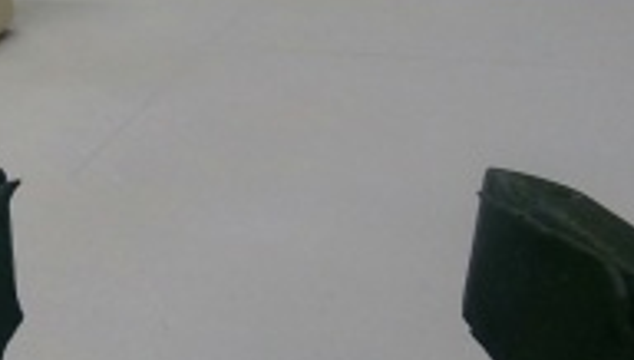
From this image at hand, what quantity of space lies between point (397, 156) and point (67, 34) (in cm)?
22.3

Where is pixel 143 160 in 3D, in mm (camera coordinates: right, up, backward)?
(-68, 8, -274)

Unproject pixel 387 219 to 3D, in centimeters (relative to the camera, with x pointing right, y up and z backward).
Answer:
(2.2, -1.3, -24.0)

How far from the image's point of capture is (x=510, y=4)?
0.40 metres

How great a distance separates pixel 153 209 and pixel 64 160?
0.06m

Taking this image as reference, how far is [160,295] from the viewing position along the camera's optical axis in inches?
8.20

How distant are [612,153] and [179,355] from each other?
17.0 centimetres

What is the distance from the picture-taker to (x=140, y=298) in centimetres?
20.6

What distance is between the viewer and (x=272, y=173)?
264 millimetres

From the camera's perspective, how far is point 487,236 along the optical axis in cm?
10.1

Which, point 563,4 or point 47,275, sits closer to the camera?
point 47,275

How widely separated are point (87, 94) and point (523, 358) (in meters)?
0.28

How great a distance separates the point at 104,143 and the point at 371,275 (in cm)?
13.2

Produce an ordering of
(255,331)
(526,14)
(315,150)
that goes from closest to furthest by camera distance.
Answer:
(255,331), (315,150), (526,14)

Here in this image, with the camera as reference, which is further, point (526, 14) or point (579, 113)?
point (526, 14)

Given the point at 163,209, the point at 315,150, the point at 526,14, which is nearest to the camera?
the point at 163,209

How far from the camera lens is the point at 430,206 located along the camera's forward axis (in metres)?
0.25

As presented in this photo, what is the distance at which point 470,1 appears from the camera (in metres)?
0.41

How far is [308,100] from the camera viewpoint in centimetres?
31.4

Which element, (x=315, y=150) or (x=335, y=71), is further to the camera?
(x=335, y=71)

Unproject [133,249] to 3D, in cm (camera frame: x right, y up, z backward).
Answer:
(-5.9, -2.3, -22.7)

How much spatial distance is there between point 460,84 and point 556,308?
243 mm

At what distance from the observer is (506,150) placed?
0.28 m
